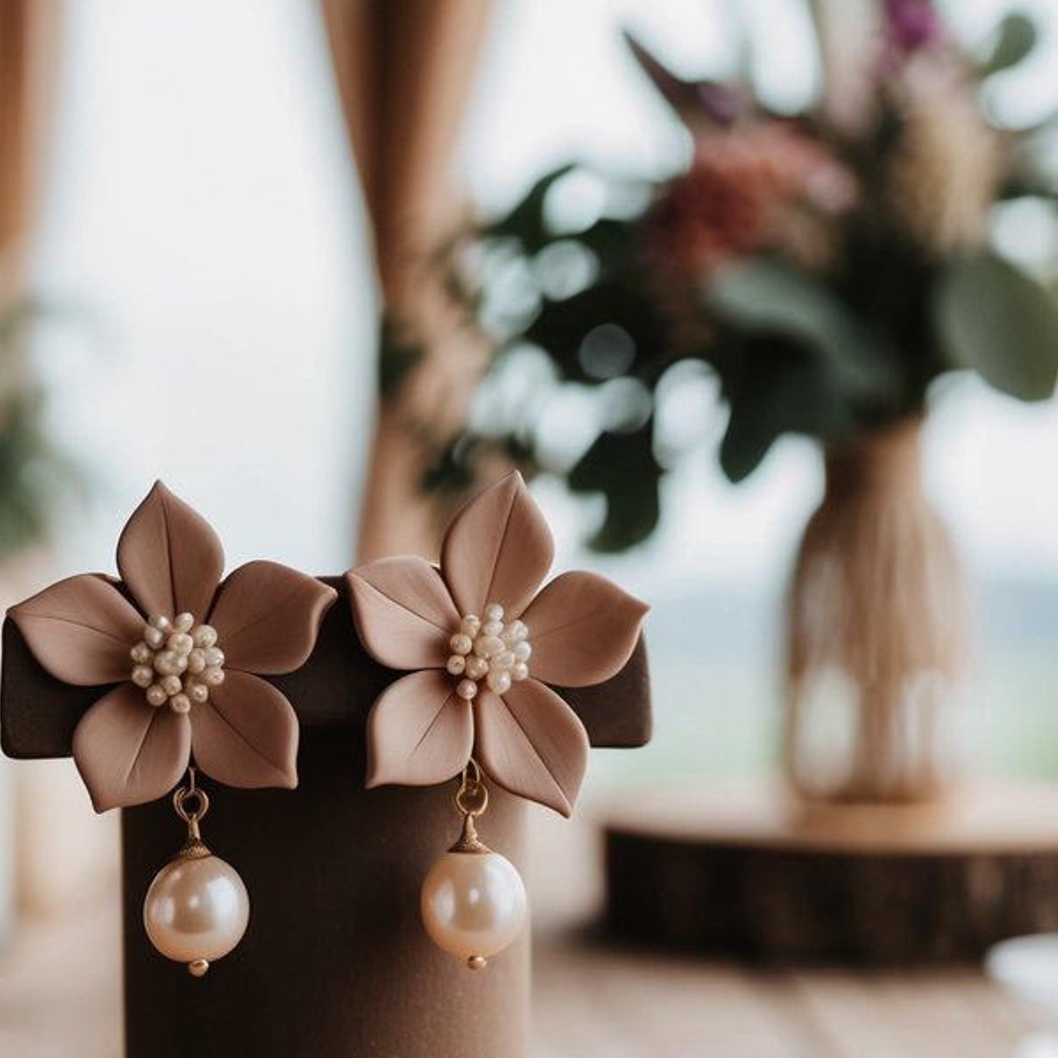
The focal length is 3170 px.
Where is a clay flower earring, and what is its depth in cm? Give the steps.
Pixel: (488, 693)
Endpoints: (467, 959), (500, 477)
Size in pixels = sqrt((500 - 467)^2 + (959 - 477)^2) = 483 px
True size ≈ 6.1 cm
Distance from the camera = focal length * true size / size in pixels = 3170 * 6.1 / 483 = 40.0 cm
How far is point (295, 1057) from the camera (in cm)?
40.4
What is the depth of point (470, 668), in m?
0.401
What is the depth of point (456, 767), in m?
0.399
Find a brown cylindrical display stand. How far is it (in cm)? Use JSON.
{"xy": [324, 998], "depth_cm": 40.4}
